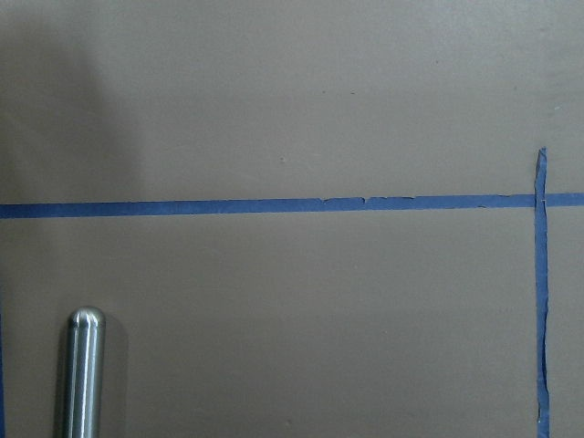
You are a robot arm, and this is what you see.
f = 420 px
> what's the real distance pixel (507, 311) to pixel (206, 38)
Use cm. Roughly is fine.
30 centimeters
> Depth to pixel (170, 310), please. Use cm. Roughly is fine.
30 centimeters
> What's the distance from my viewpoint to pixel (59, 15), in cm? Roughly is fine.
30 centimeters
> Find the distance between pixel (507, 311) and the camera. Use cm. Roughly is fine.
32 centimeters
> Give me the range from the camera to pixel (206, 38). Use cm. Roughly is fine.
30 centimeters
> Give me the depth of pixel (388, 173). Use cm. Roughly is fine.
31 centimeters
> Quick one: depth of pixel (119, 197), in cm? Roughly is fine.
30 centimeters
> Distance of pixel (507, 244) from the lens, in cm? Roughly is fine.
32 centimeters
